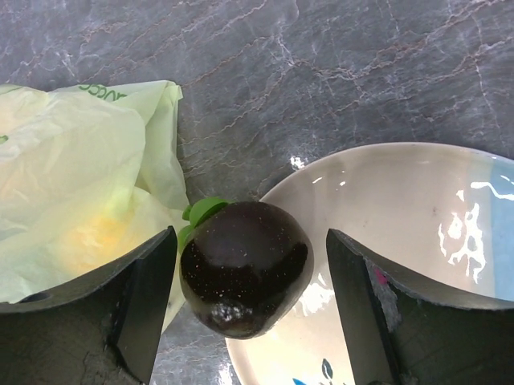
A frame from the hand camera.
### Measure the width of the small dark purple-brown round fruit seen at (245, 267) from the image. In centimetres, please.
6.3 cm

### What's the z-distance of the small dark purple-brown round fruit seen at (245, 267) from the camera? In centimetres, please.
13.0 cm

